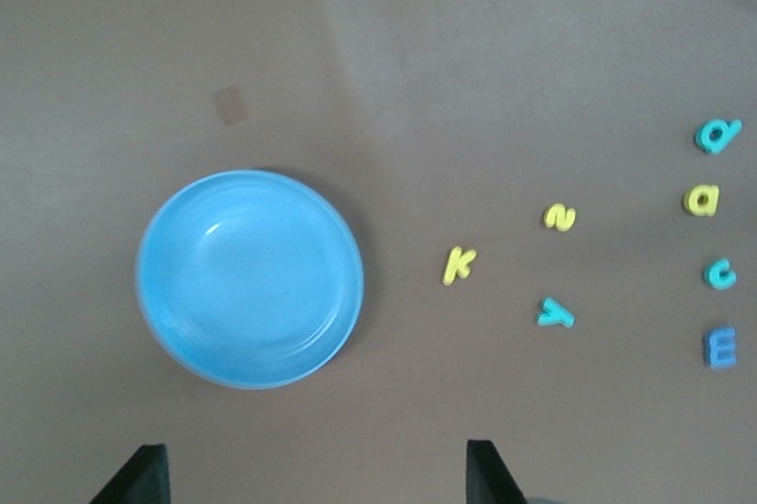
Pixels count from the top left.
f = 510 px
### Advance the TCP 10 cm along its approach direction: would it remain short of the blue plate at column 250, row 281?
Yes

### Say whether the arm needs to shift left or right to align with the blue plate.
From what I can see, left.

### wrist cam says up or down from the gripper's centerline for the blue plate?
Direction: up.

